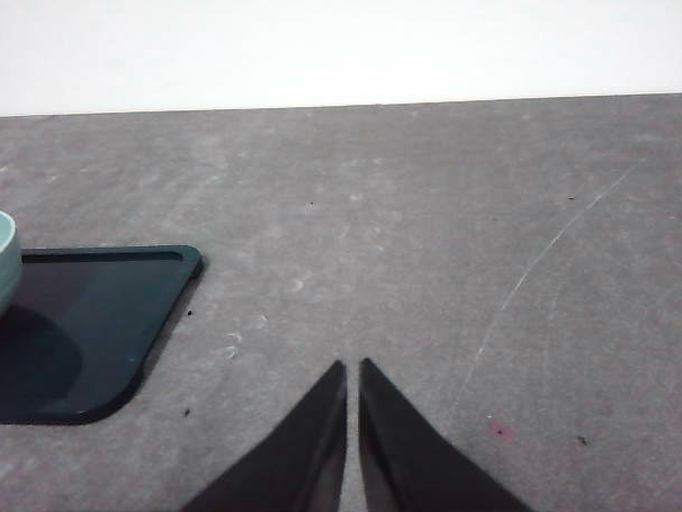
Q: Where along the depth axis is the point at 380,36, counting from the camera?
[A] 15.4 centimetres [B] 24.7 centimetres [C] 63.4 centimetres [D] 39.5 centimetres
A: [C]
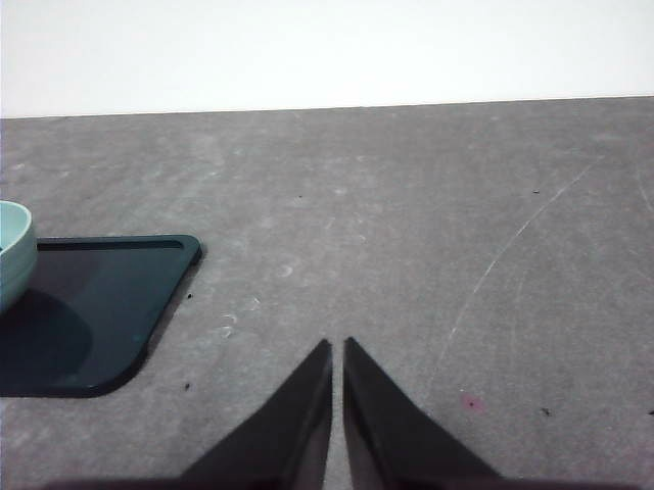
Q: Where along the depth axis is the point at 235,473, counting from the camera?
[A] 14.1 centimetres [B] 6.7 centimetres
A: [B]
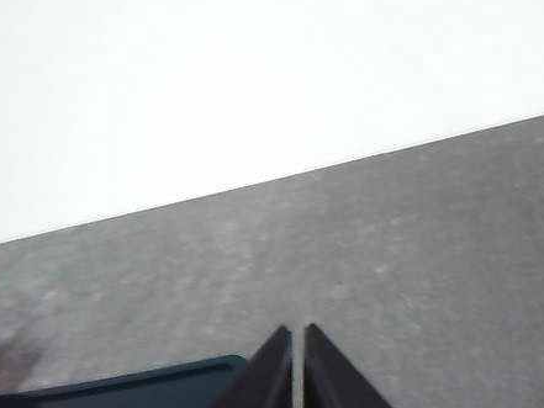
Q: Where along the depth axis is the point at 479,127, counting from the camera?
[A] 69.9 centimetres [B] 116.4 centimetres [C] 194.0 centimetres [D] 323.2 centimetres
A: [A]
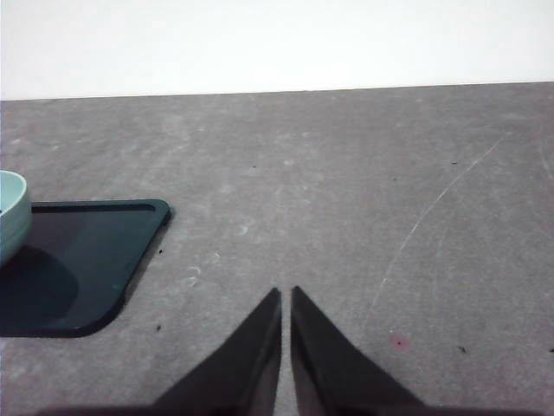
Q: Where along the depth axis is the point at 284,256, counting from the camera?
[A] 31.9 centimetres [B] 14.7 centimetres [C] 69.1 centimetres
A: [A]
